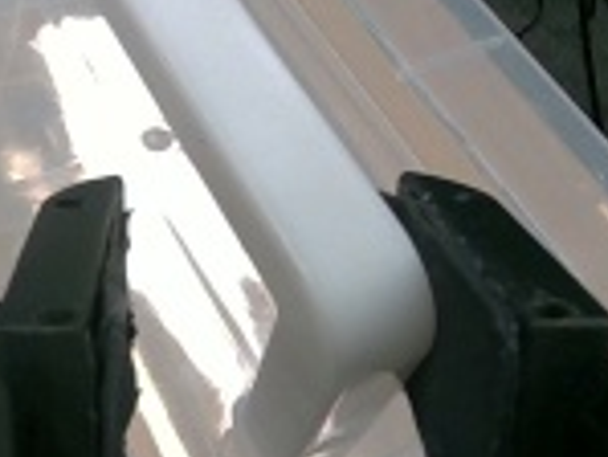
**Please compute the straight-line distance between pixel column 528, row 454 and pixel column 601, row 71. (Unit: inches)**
Around 63 in

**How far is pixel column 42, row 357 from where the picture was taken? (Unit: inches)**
Around 3 in

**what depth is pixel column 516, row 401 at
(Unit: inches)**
Around 3 in

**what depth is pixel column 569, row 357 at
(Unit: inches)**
Around 3 in

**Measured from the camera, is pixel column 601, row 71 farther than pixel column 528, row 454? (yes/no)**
Yes

